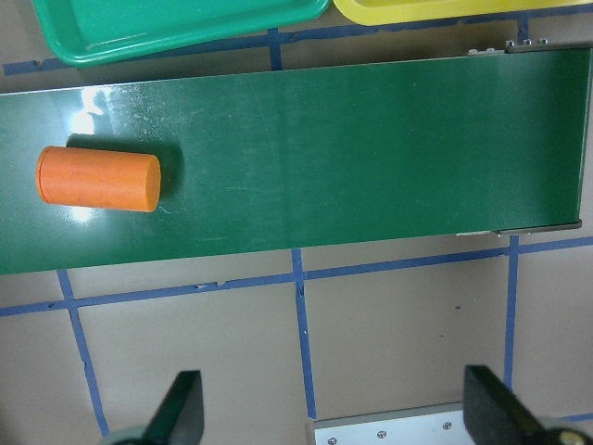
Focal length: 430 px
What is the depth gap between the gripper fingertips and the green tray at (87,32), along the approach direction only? ~249 millimetres
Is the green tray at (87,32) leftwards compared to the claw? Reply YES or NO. YES
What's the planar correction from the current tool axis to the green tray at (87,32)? 202 millimetres to the left and 202 millimetres up
